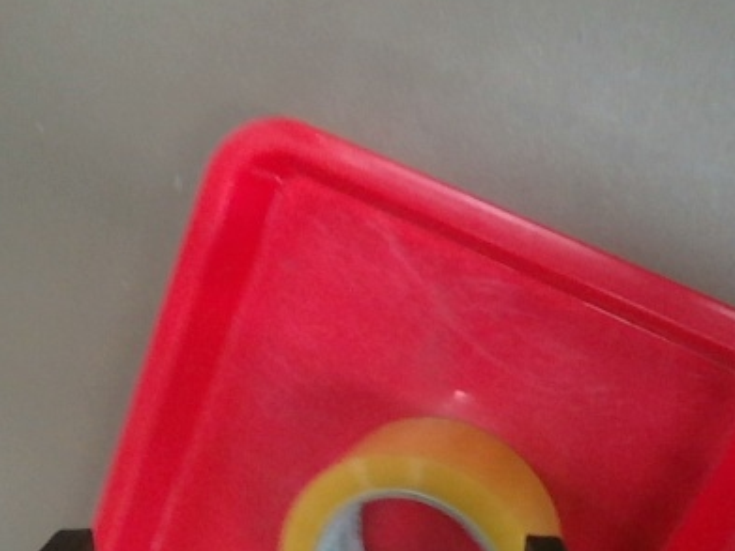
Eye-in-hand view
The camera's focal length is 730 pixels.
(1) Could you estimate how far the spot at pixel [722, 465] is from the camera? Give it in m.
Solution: About 0.283 metres from the camera.
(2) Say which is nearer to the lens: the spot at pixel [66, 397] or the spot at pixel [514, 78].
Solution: That would be the spot at pixel [514, 78].
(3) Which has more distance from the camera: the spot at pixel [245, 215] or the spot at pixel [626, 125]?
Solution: The spot at pixel [245, 215] is deeper.
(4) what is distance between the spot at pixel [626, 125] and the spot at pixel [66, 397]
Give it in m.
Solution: About 0.319 metres apart.
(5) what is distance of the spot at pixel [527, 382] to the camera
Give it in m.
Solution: About 0.311 metres from the camera.
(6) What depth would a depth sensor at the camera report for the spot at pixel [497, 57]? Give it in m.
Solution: Around 0.301 metres.
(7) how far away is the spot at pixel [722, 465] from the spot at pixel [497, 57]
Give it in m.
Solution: My estimate is 0.186 metres.
